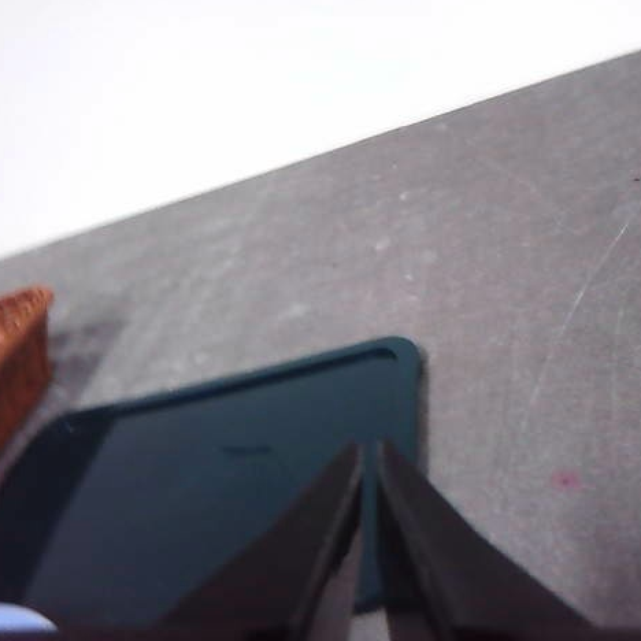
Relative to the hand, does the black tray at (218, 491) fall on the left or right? left
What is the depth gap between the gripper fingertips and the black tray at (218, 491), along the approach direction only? 15.4cm
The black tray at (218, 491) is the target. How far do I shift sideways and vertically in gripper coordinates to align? 7.5cm to the left / 12.6cm down
